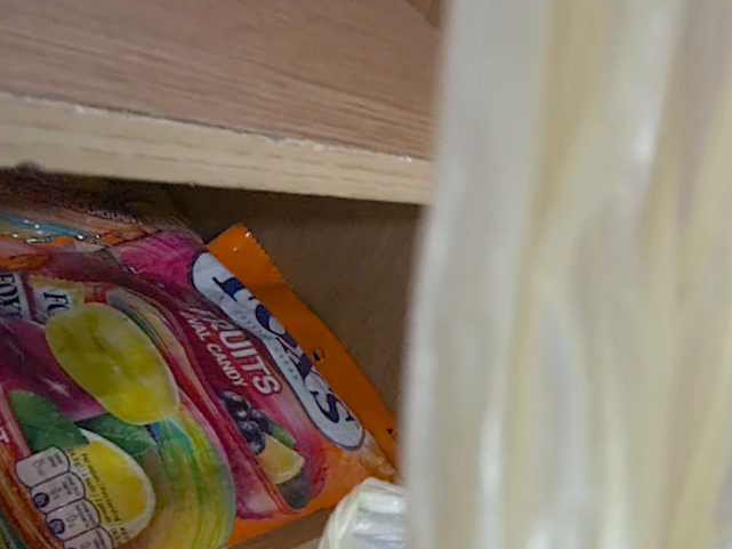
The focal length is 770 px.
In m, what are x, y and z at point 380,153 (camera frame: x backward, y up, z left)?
(-0.187, 0.024, -0.005)

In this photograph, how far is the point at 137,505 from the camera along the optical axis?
244 millimetres

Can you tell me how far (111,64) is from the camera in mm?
157

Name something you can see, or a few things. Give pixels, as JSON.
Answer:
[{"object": "handle", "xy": [683, 346]}]

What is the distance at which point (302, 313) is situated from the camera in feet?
1.18

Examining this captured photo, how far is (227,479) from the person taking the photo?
0.27 metres

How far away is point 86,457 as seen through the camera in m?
0.24

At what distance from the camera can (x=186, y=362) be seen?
29.0cm

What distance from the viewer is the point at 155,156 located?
15.1 centimetres

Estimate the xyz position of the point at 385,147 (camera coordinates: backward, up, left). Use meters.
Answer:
(-0.192, 0.026, -0.006)

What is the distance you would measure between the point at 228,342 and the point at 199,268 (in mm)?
46

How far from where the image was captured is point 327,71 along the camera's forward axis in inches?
8.40

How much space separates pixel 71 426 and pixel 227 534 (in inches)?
2.15
